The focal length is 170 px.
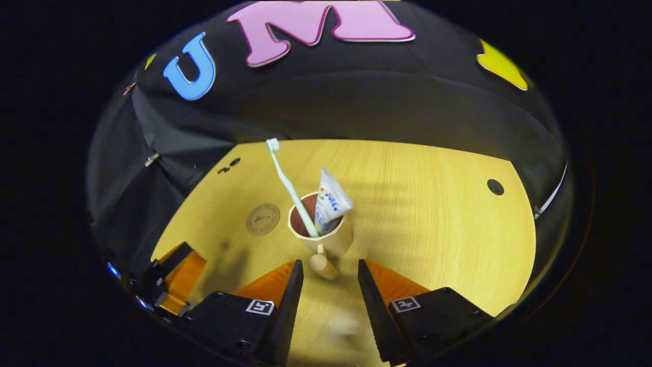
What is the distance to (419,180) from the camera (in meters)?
0.30

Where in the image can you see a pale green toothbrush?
(291,188)

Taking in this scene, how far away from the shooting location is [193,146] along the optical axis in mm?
608

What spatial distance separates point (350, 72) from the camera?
248mm

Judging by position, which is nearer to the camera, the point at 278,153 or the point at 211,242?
the point at 211,242

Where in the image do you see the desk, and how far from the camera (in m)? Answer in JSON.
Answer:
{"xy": [433, 225], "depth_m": 0.227}

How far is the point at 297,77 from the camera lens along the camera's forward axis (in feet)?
0.93

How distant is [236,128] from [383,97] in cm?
53.5

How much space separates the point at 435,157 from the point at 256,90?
1.648ft

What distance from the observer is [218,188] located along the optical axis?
497 millimetres

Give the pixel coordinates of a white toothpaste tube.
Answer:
(329, 202)

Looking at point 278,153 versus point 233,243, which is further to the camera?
point 278,153

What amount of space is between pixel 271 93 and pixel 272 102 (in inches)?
1.36

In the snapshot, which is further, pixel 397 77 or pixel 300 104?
pixel 300 104

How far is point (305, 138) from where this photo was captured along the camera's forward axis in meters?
0.53

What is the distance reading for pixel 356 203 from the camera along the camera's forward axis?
306 mm

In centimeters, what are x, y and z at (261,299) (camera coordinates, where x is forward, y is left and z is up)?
(7.4, 4.1, -8.0)

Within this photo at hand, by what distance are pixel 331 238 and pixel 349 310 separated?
0.13 m

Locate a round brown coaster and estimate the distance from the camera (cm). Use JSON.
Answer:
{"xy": [263, 219], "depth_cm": 33.4}

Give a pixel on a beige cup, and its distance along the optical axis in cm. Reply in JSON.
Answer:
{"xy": [331, 240], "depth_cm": 18.3}

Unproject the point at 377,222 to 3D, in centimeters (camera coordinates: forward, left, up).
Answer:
(26.4, -8.6, -6.7)

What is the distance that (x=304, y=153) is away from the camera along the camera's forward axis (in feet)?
1.56
